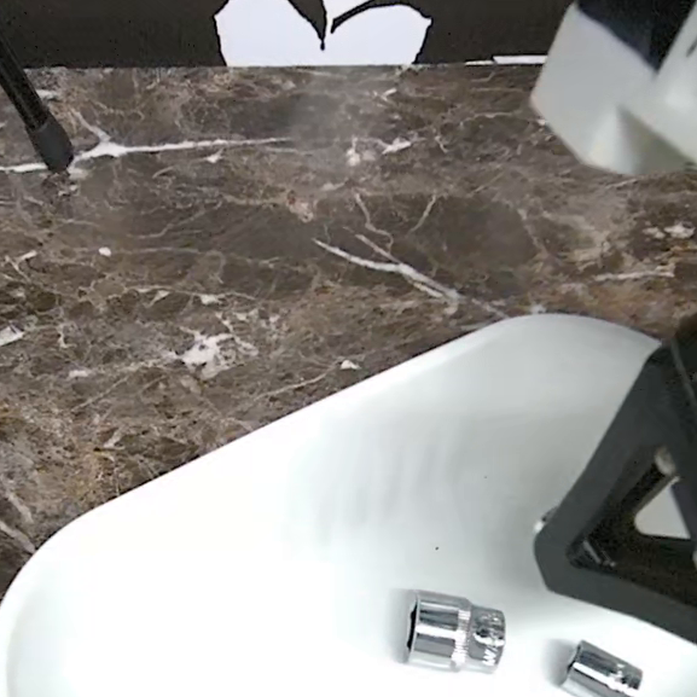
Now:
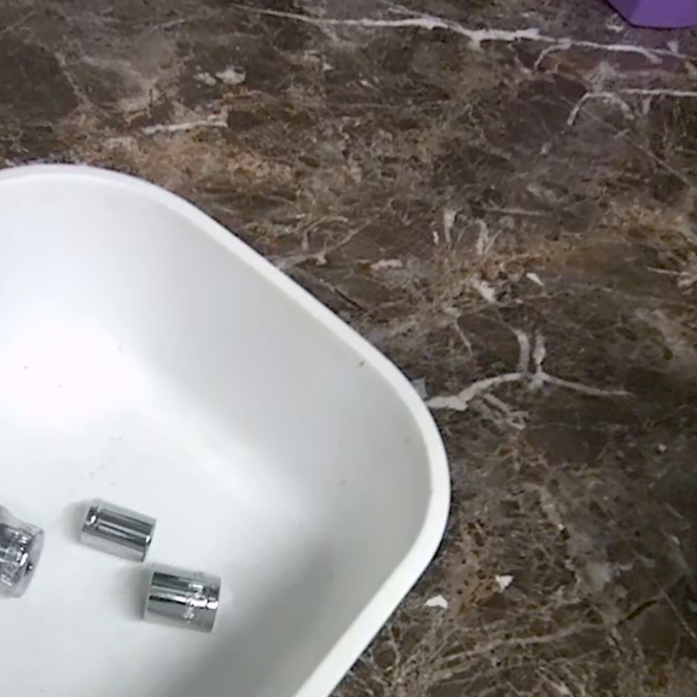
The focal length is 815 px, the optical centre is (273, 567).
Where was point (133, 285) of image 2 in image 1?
hidden
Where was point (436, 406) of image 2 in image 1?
out of view
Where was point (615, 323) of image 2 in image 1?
out of view
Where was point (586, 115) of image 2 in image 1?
out of view
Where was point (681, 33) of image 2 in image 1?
out of view
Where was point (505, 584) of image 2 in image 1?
out of view
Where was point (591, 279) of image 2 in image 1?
out of view
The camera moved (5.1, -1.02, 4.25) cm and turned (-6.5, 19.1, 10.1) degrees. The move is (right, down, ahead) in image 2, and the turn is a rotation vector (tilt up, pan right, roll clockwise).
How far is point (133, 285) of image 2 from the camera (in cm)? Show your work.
Match in image 1: hidden, so can't triangulate
Depth by eye: about 26.0 cm
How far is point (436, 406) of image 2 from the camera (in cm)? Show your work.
Match in image 1: out of view, so can't triangulate
Depth by eye: about 32.2 cm
